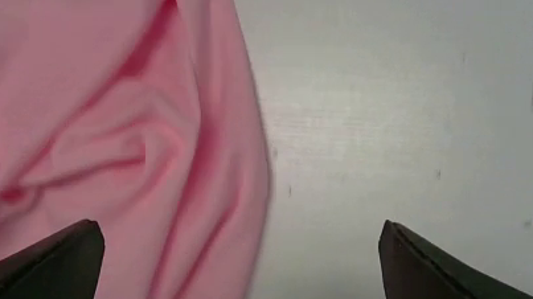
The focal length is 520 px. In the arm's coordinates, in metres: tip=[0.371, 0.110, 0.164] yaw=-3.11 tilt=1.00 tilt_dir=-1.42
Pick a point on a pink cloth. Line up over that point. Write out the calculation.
Pink cloth: pixel (45, 69)
Going straight down, the gripper lands at: (300, 232)
Gap right in the image ≈ -0.162 m
Gap up in the image ≈ 0.102 m
Image right, in the arm's axes = (cos(yaw), sin(yaw)) = (cos(-3.11), sin(-3.11)) = (-1.000, -0.032)
Image up, in the arm's axes = (-sin(yaw), cos(yaw)) = (0.032, -1.000)
Move = gap right × image right + gap up × image up = -0.162 × (-1.000, -0.032) + 0.102 × (0.032, -1.000) = (0.165, -0.097) m
Target = tip + move = (0.371, 0.110) + (0.165, -0.097) = (0.536, 0.013) m
Distance to move = √(0.165² + (-0.097)²) = 0.191 m
Lined up before moving (within 0.02 m)? 0.191 ≥ 0.02, so no
